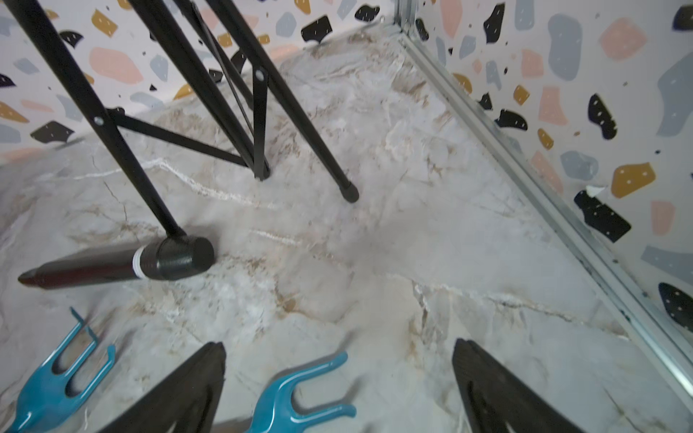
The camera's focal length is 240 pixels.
The sideways and vertical offset from the gripper's axis to the blue fork at pixel (x=275, y=417) is 57 mm left and 149 mm down.
The photo places the blue fork at pixel (x=275, y=417) at a depth of 207 mm.
